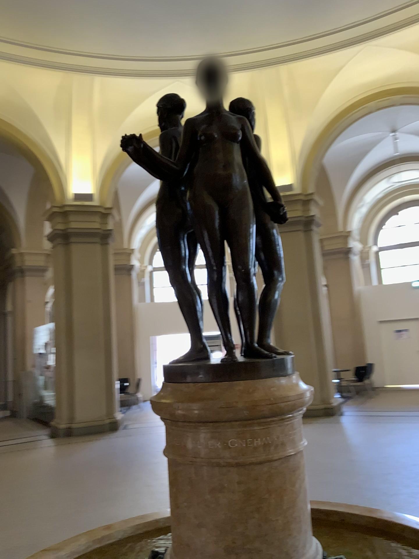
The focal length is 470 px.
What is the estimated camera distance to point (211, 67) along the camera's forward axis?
1.49 m

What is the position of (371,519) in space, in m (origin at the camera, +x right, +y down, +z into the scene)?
(0.72, 1.08, 2.08)

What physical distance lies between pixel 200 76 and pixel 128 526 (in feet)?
6.49

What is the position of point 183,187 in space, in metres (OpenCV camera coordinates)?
(-0.09, -0.31, 1.58)

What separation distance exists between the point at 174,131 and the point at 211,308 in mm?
640

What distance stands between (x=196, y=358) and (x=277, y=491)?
45cm

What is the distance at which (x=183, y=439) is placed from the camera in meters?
1.39

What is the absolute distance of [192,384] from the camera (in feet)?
4.52

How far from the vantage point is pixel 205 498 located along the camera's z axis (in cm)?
133

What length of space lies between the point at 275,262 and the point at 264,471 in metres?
0.72

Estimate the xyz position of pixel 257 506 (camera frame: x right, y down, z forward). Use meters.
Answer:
(0.13, 0.64, 1.31)

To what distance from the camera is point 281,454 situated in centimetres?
136

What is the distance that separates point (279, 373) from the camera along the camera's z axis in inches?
55.1

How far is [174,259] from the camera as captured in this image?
1606 millimetres

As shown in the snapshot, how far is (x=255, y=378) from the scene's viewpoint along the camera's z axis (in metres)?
1.37

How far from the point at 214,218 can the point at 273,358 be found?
18.2 inches

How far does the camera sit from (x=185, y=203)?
5.30 feet
